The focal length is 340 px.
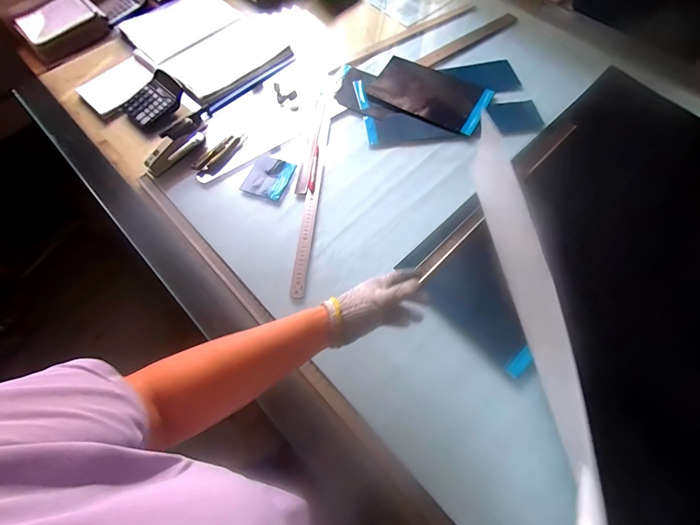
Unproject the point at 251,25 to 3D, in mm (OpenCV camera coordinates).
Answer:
(-314, -754, 1066)

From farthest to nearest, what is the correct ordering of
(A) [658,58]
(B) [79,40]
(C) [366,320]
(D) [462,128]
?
(A) [658,58]
(B) [79,40]
(D) [462,128]
(C) [366,320]

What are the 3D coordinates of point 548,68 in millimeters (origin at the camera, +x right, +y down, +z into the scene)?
(551, -539, 930)

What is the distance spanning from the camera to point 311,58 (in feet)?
3.27

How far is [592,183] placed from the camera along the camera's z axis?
895 mm

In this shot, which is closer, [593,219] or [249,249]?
[249,249]

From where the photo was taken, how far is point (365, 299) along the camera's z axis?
0.42 meters

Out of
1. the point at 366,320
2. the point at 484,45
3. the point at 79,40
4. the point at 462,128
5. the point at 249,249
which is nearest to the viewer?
the point at 366,320

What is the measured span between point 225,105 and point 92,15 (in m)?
0.68

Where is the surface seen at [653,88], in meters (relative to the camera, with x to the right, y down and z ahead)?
(0.785, -0.449, 0.867)

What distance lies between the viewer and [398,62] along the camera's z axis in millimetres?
955

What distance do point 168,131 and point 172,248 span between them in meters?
0.35

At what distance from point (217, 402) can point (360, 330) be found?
185 mm

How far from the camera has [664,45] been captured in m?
1.57

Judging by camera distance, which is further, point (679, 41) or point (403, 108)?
point (679, 41)

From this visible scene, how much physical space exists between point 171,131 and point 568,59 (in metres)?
1.09

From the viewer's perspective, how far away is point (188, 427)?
36.7 cm

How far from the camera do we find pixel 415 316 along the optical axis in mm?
493

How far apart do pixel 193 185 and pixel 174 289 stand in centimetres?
26.2

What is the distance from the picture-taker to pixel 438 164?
80.0cm

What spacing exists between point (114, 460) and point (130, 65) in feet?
3.68

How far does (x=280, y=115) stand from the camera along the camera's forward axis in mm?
878
